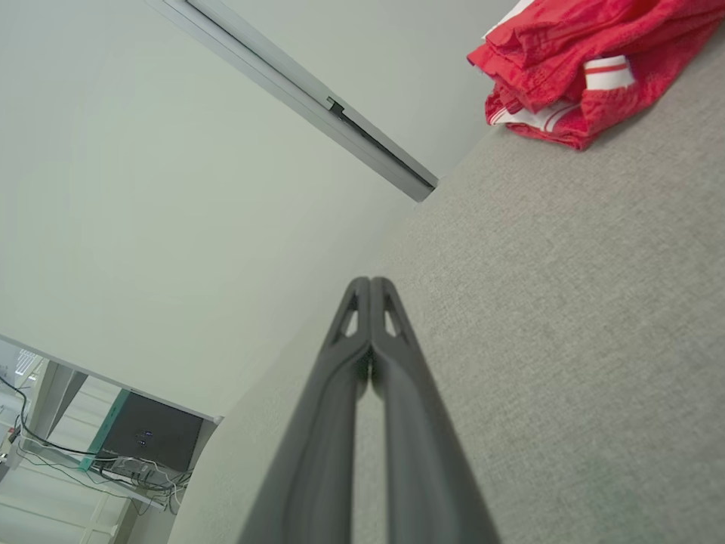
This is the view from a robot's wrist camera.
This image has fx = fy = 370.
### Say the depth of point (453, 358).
24.9 cm

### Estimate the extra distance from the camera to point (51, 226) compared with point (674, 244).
63.9 cm

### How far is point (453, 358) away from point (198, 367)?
100.4 cm

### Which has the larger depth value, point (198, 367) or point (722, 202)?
point (198, 367)

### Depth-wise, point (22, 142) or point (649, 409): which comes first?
point (649, 409)

